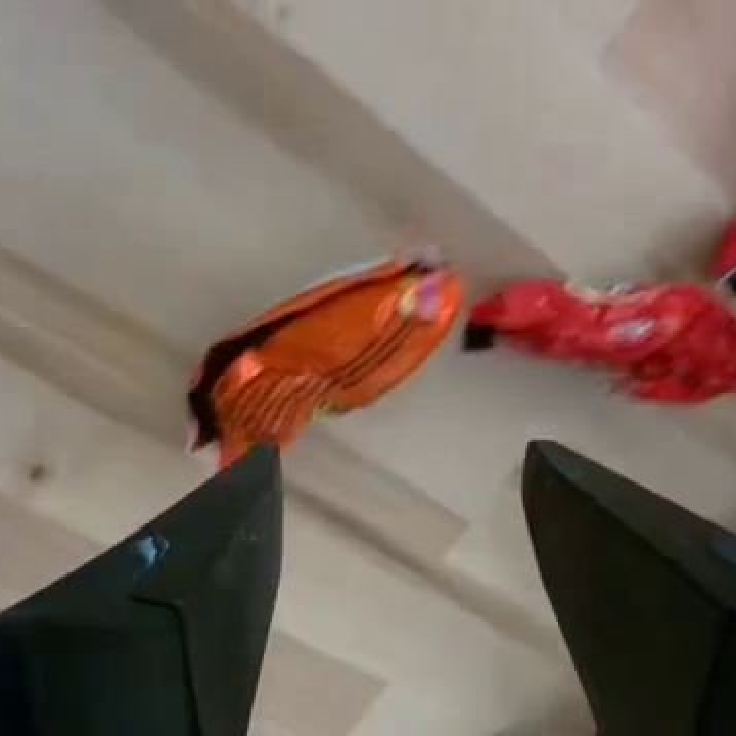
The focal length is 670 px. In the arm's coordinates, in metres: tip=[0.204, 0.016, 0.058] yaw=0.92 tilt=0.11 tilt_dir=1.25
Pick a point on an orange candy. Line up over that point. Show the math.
Orange candy: pixel (319, 358)
Spot straight below the gripper: (380, 376)
Offset right in the picture ≈ -0.014 m
Offset up in the picture ≈ 0.003 m
Picture right, in the arm's axes = (cos(yaw), sin(yaw)) = (cos(0.92), sin(0.92)) = (0.606, 0.796)
Picture up, in the arm's axes = (-sin(yaw), cos(yaw)) = (-0.796, 0.606)
Move = offset right · picture right + offset up · picture up = -0.014 · (0.606, 0.796) + 0.003 · (-0.796, 0.606) = (-0.011, -0.009) m
Goal = tip + move = (0.204, 0.016) + (-0.011, -0.009) = (0.193, 0.007) m
Distance to move = √((-0.011)² + (-0.009)²) = 0.014 m
Already lined up (within 0.02 m)? 0.014 < 0.02, so yes
